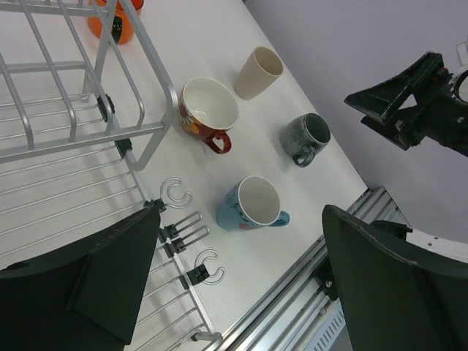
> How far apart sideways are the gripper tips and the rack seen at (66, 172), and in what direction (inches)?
The TCP must translate sideways to align with the rack seen at (66, 172), by 10.0 inches to the left.
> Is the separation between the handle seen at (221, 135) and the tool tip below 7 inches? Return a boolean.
False
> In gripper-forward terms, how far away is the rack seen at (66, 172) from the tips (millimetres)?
Moving straight along its axis, the tool tip reaches the level of the rack seen at (66, 172) after 189 millimetres.
